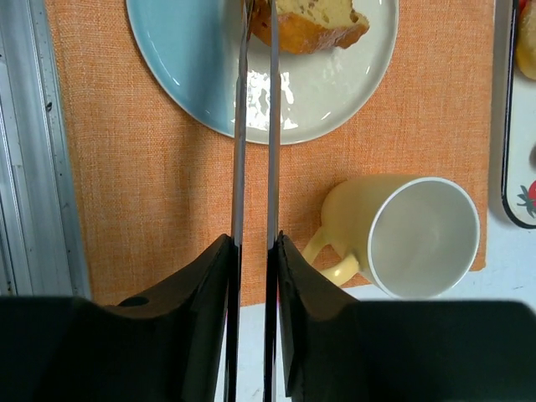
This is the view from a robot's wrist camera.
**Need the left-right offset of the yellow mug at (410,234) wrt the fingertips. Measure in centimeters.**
Right by 11.8cm

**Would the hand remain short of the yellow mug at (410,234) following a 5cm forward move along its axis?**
Yes

